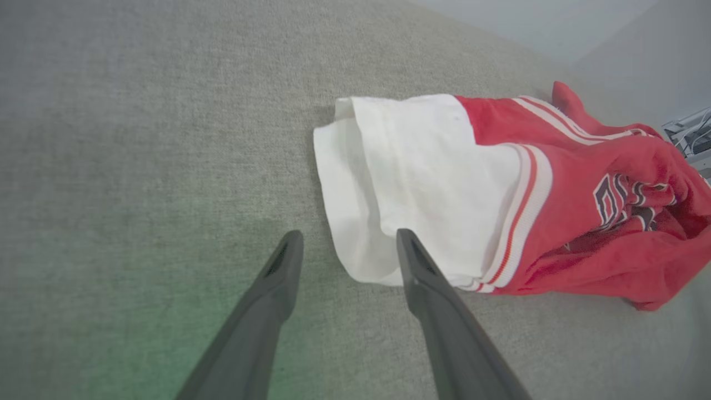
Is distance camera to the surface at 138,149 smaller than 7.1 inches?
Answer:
yes
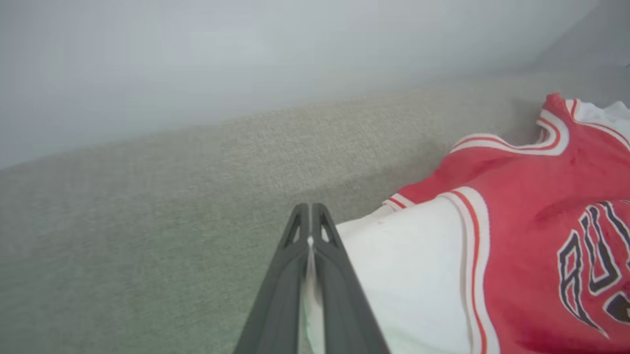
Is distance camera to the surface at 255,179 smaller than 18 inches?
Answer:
yes
